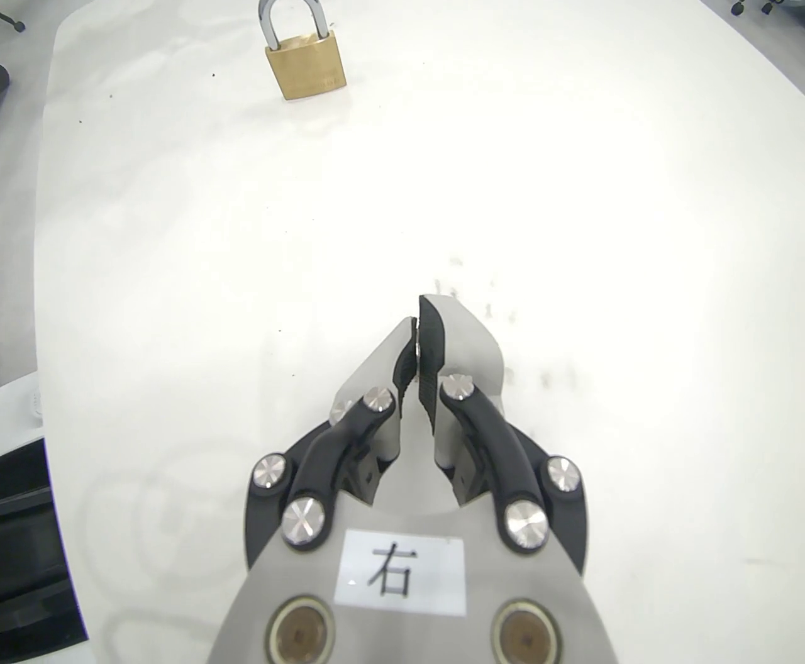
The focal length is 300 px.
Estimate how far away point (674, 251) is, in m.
0.157
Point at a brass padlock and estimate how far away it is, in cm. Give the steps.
Pixel: (305, 59)
Edge pixels: (265, 53), (334, 36)
Size in the image = √((334 − 265)² + (53 − 36)²) = 71 px
True size ≈ 4.5 cm
Depth = focal length × true size / size in the image = 300 × 4.5 / 71 = 19.0 cm
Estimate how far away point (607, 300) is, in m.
0.150
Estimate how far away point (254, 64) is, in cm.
22.2
